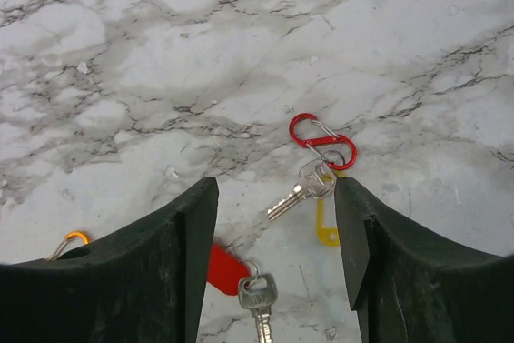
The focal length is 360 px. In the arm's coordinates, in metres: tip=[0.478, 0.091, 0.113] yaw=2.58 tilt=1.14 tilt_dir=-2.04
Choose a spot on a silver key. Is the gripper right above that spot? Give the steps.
Silver key: pixel (304, 186)
Spot straight below the gripper: (306, 201)
Error right in the image ≈ -0.001 m
Error up in the image ≈ 0.010 m
Image right, in the arm's axes = (cos(yaw), sin(yaw)) = (cos(2.58), sin(2.58)) = (-0.846, 0.533)
Image up, in the arm's axes = (-sin(yaw), cos(yaw)) = (-0.533, -0.846)
Move = error right × image right + error up × image up = -0.001 × (-0.846, 0.533) + 0.010 × (-0.533, -0.846) = (-0.004, -0.009) m
Goal = tip + move = (0.478, 0.091) + (-0.004, -0.009) = (0.474, 0.082) m
Length of the move = √((-0.004)² + (-0.009)²) = 0.010 m
Lined up (within 0.02 m)? 0.010 < 0.02, so yes
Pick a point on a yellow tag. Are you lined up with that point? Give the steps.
Yellow tag: pixel (326, 225)
Spot straight below the gripper: (306, 201)
Error right in the image ≈ 0.013 m
Error up in the image ≈ -0.015 m
Image right, in the arm's axes = (cos(yaw), sin(yaw)) = (cos(2.58), sin(2.58)) = (-0.846, 0.533)
Image up, in the arm's axes = (-sin(yaw), cos(yaw)) = (-0.533, -0.846)
Move = error right × image right + error up × image up = 0.013 × (-0.846, 0.533) + (-0.015) × (-0.533, -0.846) = (-0.003, 0.020) m
Goal = tip + move = (0.478, 0.091) + (-0.003, 0.020) = (0.475, 0.111) m
Length of the move = √((-0.003)² + 0.020²) = 0.02022 m
Lined up (within 0.02 m)? 0.02022 ≥ 0.02, so no
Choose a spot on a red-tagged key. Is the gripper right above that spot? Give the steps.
Red-tagged key: pixel (259, 303)
Spot straight below the gripper: (306, 201)
Error right in the image ≈ -0.032 m
Error up in the image ≈ -0.064 m
Image right, in the arm's axes = (cos(yaw), sin(yaw)) = (cos(2.58), sin(2.58)) = (-0.846, 0.533)
Image up, in the arm's axes = (-sin(yaw), cos(yaw)) = (-0.533, -0.846)
Move = error right × image right + error up × image up = -0.032 × (-0.846, 0.533) + (-0.064) × (-0.533, -0.846) = (0.061, 0.037) m
Goal = tip + move = (0.478, 0.091) + (0.061, 0.037) = (0.539, 0.128) m
Length of the move = √(0.061² + 0.037²) = 0.071 m
Lined up (within 0.02 m)? 0.071 ≥ 0.02, so no
